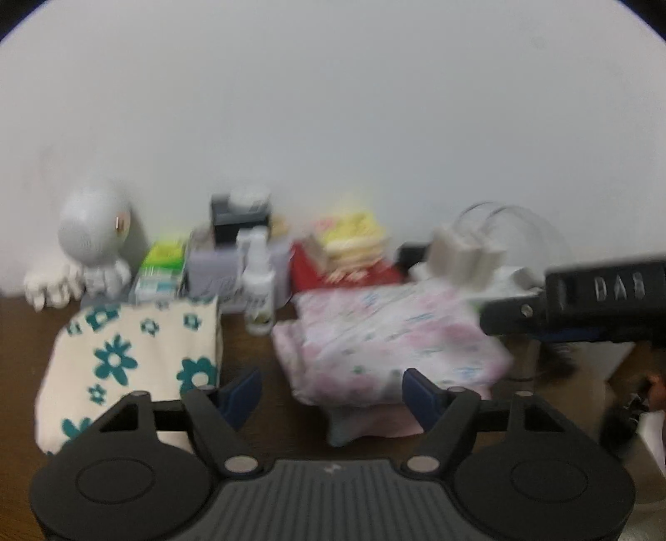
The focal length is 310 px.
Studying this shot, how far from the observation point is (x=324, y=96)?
24.8 centimetres

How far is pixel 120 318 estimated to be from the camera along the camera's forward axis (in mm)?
162

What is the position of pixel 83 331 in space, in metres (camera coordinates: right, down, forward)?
(-0.155, 0.017, 0.145)

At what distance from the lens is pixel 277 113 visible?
0.250m

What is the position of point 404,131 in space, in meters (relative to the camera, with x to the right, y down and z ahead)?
(0.075, -0.181, 0.285)

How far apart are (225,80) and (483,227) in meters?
0.304

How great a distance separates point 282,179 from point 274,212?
3.5 centimetres

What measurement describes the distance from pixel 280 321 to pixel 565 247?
518 millimetres

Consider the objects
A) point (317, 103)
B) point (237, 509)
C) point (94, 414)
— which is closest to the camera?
point (237, 509)

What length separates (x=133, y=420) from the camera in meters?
0.079

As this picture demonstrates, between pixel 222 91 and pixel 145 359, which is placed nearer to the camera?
pixel 145 359

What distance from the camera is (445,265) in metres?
0.303

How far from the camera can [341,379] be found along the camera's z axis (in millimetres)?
163

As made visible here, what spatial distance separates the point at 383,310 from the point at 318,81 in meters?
0.221

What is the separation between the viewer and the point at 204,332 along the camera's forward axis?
0.572 ft

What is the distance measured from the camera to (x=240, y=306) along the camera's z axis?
10.64 inches

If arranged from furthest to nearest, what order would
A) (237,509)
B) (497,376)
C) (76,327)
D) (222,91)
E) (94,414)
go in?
(222,91) → (497,376) → (76,327) → (94,414) → (237,509)

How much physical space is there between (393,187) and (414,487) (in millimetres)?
321

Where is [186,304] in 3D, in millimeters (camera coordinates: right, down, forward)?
(-100, 1, 193)

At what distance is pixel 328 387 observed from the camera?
0.161 m

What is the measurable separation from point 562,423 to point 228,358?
0.229 m

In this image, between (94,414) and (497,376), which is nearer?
(94,414)

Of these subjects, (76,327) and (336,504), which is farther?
(76,327)
